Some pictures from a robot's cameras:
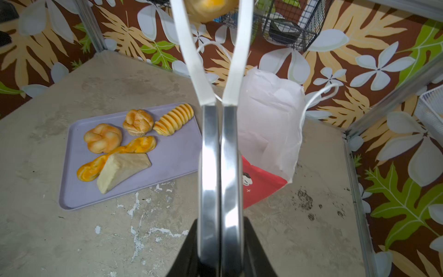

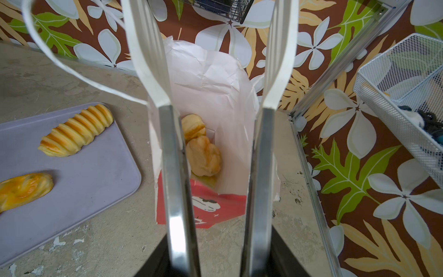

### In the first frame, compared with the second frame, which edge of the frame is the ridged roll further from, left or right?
left

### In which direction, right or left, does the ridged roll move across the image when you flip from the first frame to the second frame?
left

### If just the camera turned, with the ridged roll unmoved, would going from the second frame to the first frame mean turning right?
no

